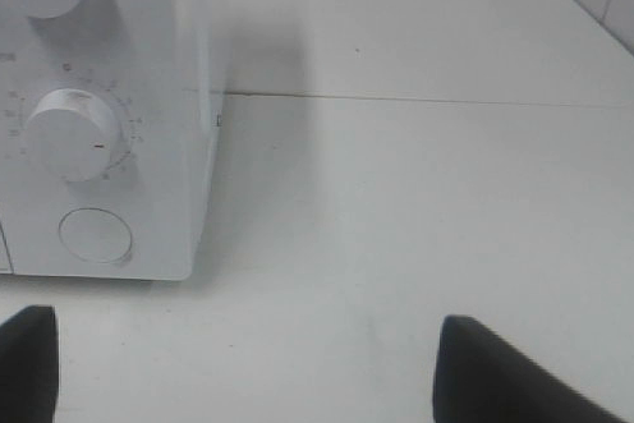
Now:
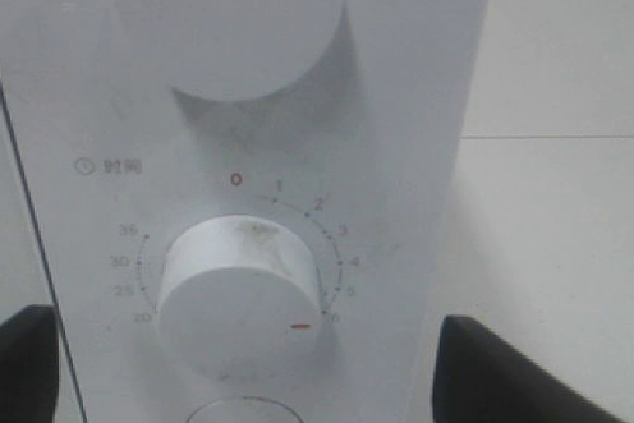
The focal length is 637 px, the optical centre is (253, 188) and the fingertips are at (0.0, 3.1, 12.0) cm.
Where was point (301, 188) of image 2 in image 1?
[102, 74]
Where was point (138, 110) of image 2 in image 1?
[11, 26]
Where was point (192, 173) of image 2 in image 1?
[42, 62]
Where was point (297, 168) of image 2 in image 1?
[98, 62]
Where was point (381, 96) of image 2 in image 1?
[133, 24]
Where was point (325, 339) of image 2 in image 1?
[130, 170]
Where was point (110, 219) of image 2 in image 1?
[2, 87]
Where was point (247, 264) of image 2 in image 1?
[65, 108]
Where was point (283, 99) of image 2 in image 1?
[83, 23]
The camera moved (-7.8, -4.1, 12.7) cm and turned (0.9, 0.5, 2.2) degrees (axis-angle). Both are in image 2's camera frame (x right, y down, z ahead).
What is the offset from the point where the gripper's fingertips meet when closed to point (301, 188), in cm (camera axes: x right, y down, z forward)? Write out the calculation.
In image 1: (102, 74)
Lens distortion: small
Corrected for the turn = (102, 74) rotated by (-0.9, -0.5, -2.2) degrees = (92, 90)
Disparity in x = 92 − 301 = -209 px
Pixels from centre = 92 − 253 = -161 px
Depth = (focal length × move right − pixels from centre × move ahead) / disparity = (637 × (-7.8) − (-161) × 12.7) / (-209) = (-4968.6 − (-2044.7)) / (-209) = -2923.9 / (-209) = 14.0 cm
Right of the camera = (x − centre x) × depth / focal length = (301 − 253) × 14.0 / 637 = 1.1 cm
Down from the camera = (y − centre y) × depth / focal length = (188 − 188) × 14.0 / 637 = 0.0 cm
Offset = (right, down, depth) − fingertips = (1.1, 0.0, 14.0) − (0.0, 3.1, 12.0) = (1.1, -3.1, 2.0) cm
Between the fingers? no
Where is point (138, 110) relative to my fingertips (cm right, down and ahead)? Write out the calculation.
In image 1: (11, 26)
Lens distortion: small
Corrected for the turn = (11, 26) rotated by (-0.9, -0.5, -2.2) degrees = (0, 46)
Disparity in x = 0 − 138 = -138 px
Pixels from centre = 0 − 253 = -253 px
Depth = (focal length × move right − pixels from centre × move ahead) / disparity = (637 × (-7.8) − (-253) × 12.7) / (-138) = (-4968.6 − (-3213.1)) / (-138) = -1755.5 / (-138) = 12.7 cm
Right of the camera = (x − centre x) × depth / focal length = (138 − 253) × 12.7 / 637 = -2.3 cm
Down from the camera = (y − centre y) × depth / focal length = (110 − 188) × 12.7 / 637 = -1.6 cm
Offset = (right, down, depth) − fingertips = (-2.3, -1.6, 12.7) − (0.0, 3.1, 12.0) = (-2.3, -4.7, 0.7) cm
Between the fingers? no
